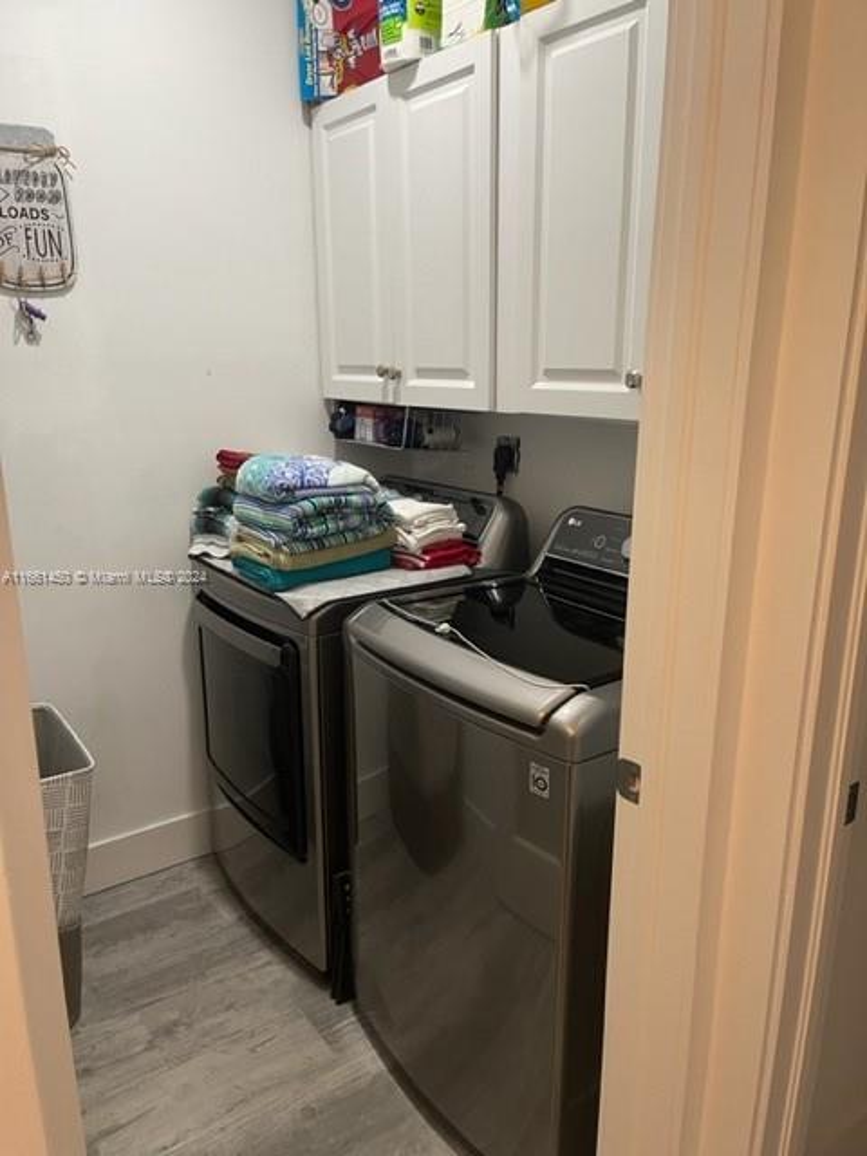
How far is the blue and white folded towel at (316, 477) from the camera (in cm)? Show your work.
Endpoints: (235, 479), (377, 480)
True size ≈ 32.7 cm
Apparent size = sqrt((377 - 235)^2 + (480 - 479)^2) = 142 px
Focal length ≈ 860 px
Depth = focal length * true size / apparent size = 860 * 32.7 / 142 = 198.0 cm
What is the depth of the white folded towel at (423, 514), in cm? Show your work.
Endpoints: (391, 514), (456, 514)
True size ≈ 16.4 cm
Apparent size = 456 - 391 = 65 px
Depth = focal length * true size / apparent size = 860 * 16.4 / 65 = 217.0 cm
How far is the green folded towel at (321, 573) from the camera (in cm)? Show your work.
Endpoints: (238, 573), (391, 566)
True size ≈ 35.7 cm
Apparent size = sqrt((391 - 238)^2 + (573 - 566)^2) = 153 px
Depth = focal length * true size / apparent size = 860 * 35.7 / 153 = 200.7 cm
